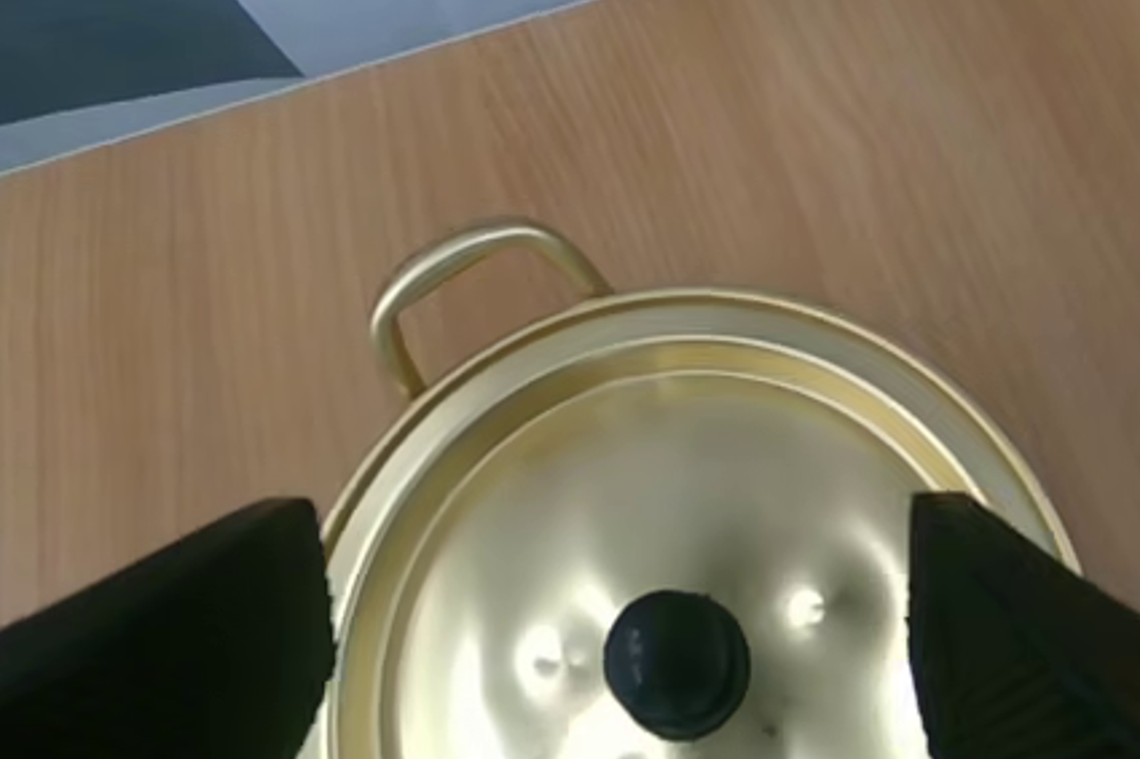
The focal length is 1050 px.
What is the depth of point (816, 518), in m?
0.230
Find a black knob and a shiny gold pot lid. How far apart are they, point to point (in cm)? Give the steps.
Black knob: at (677, 663), depth ~ 19.3 cm
Shiny gold pot lid: at (725, 446), depth ~ 24.0 cm
Offset across the image ~ 3.4 cm
Depth offset = 24.0 - 19.3 = 4.7 cm
Distance = sqrt(offset across the image**2 + depth offset**2) = sqrt(3.4**2 + 4.7**2) = 5.8 cm
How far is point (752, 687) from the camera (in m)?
0.215
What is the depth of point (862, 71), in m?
0.352
